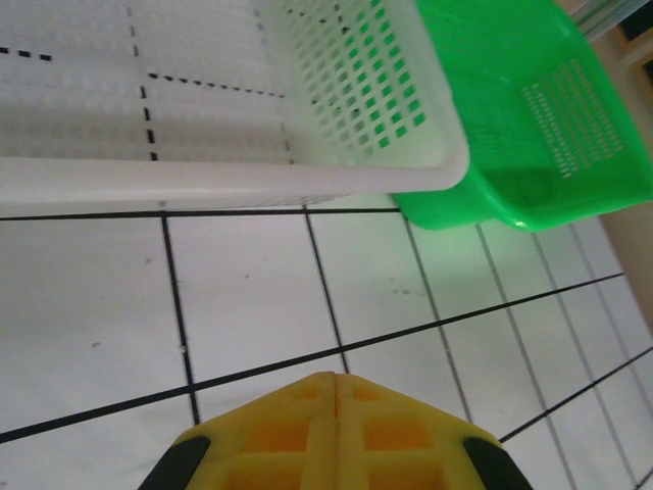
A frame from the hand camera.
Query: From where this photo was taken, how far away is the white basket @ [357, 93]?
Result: ~28.2 cm
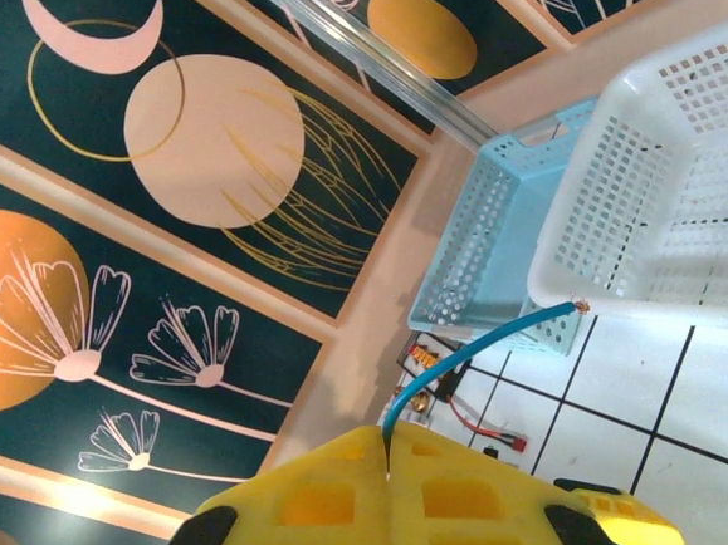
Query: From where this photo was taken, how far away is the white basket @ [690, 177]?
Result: ~47.2 cm
